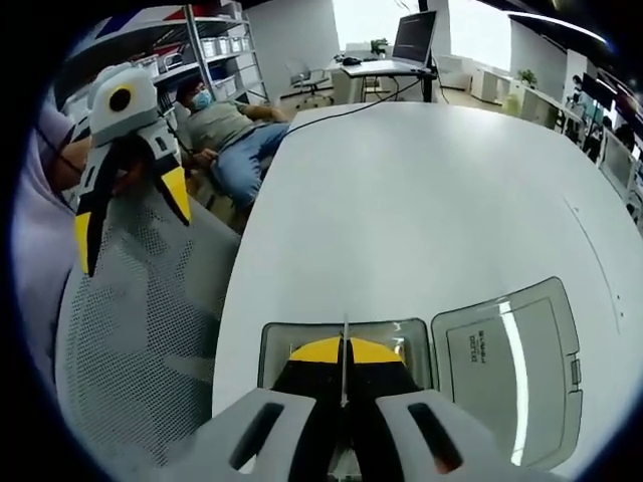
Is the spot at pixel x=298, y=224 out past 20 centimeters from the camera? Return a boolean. True
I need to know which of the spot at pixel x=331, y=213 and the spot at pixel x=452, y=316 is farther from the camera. The spot at pixel x=331, y=213.
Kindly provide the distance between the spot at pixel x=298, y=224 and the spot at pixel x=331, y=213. 4.3 centimeters.
